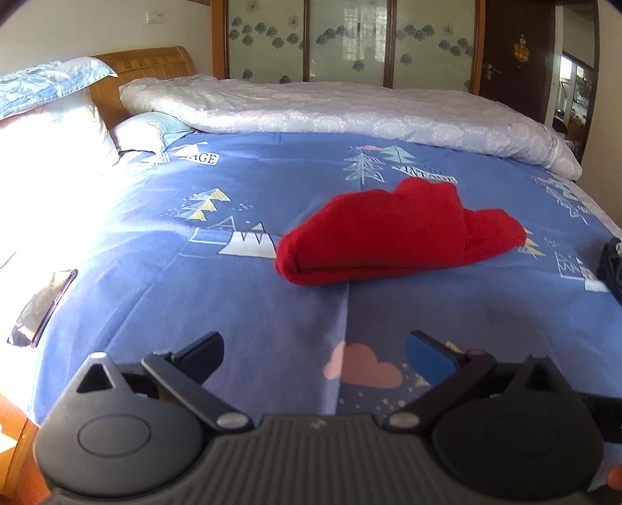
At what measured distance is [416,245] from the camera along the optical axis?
0.338m

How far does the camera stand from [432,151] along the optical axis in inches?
30.64

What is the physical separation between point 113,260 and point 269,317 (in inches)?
11.12

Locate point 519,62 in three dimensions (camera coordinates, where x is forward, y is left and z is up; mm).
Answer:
(1502, -1676, 1715)

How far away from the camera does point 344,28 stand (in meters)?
1.603

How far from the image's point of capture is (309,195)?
522mm

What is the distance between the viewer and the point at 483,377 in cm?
7.6

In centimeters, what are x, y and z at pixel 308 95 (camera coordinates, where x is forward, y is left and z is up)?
(114.9, 4.8, 77.9)

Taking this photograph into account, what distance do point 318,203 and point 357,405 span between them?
359 mm

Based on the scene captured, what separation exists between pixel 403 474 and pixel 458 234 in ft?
1.187

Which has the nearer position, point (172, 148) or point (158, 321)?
point (158, 321)

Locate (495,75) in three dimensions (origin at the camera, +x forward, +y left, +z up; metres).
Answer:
(1.614, -1.415, 1.546)

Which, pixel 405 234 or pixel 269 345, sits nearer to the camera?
pixel 269 345

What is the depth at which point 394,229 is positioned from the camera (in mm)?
339

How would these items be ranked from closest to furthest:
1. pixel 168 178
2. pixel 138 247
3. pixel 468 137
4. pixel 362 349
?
pixel 362 349, pixel 138 247, pixel 168 178, pixel 468 137

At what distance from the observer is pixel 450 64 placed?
63.53 inches

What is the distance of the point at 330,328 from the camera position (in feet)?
0.943

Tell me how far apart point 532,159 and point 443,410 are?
42.83 inches

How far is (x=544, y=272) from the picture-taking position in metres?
0.361

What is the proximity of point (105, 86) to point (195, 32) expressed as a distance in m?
1.111

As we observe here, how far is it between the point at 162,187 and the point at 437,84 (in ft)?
6.879

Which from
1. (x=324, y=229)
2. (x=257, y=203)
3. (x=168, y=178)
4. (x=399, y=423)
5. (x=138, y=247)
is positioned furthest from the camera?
(x=168, y=178)

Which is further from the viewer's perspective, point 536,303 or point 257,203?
point 257,203
